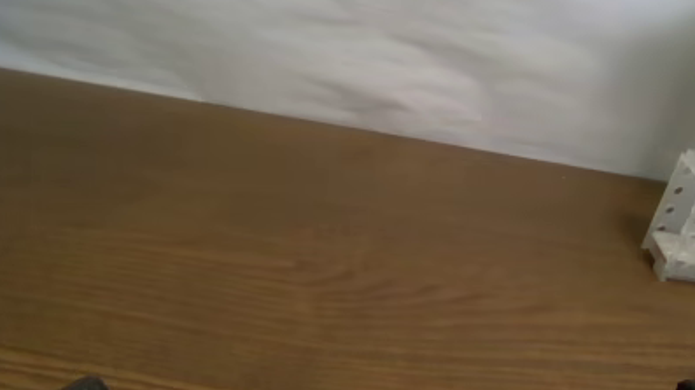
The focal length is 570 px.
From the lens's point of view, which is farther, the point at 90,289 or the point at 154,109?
the point at 154,109

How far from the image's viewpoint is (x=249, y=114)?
0.644 meters

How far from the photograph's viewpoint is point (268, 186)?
510mm

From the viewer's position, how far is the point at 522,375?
341mm

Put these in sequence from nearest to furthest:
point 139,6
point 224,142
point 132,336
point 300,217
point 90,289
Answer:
point 132,336
point 90,289
point 300,217
point 224,142
point 139,6

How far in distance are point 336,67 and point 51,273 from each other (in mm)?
352

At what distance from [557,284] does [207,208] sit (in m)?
0.284

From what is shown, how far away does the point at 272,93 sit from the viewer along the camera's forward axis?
0.644m

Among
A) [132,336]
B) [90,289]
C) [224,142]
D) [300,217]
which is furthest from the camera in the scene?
[224,142]

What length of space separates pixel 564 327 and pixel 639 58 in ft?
1.063

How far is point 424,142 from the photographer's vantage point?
62.9cm

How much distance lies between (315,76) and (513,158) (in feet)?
0.774

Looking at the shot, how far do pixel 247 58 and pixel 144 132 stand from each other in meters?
0.136

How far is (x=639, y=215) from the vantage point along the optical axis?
0.537 meters

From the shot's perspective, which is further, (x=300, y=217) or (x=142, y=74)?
(x=142, y=74)

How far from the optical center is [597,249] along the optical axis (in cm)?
47.7

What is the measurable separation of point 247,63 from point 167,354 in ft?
1.253

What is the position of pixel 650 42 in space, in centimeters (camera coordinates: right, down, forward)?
(30.4, -15.3, 54.9)

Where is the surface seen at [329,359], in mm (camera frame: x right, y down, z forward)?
(-10, 98, 339)

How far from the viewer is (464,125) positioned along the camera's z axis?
623 mm

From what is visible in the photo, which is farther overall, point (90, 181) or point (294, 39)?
point (294, 39)

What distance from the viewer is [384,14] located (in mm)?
580

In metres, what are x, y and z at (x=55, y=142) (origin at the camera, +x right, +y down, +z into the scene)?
(-0.268, -0.048, 0.540)
